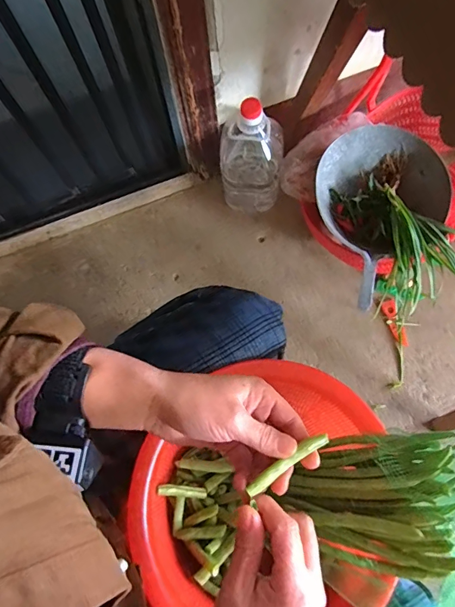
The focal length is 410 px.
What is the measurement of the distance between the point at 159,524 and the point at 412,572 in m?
0.227

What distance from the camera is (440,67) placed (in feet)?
1.149

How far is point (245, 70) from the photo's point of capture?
700mm

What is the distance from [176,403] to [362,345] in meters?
0.613

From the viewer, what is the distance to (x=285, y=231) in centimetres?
88.1

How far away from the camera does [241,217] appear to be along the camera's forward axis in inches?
35.65

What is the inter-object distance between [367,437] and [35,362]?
304mm

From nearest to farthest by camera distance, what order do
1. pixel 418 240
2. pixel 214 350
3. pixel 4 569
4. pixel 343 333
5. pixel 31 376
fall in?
pixel 4 569 → pixel 31 376 → pixel 214 350 → pixel 418 240 → pixel 343 333

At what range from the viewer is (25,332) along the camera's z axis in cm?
29.5

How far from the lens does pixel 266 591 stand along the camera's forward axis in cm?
25.3

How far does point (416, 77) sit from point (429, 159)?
15.75 inches

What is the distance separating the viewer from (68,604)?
0.620ft

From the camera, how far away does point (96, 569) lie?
0.670 ft

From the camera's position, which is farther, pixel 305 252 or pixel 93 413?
pixel 305 252

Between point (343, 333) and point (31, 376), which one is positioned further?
point (343, 333)

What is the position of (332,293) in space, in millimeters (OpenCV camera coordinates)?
(217, -19, 834)

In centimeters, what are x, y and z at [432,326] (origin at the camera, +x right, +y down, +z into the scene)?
(42.4, 4.7, 82.6)

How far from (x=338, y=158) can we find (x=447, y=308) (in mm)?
383

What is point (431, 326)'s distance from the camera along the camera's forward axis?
2.710 feet

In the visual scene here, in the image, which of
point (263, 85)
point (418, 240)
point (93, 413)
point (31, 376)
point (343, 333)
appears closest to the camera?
point (31, 376)

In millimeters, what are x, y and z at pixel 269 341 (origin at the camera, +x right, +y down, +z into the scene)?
(45, 40, 426)

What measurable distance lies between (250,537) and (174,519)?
157mm

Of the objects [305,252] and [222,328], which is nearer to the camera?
[222,328]
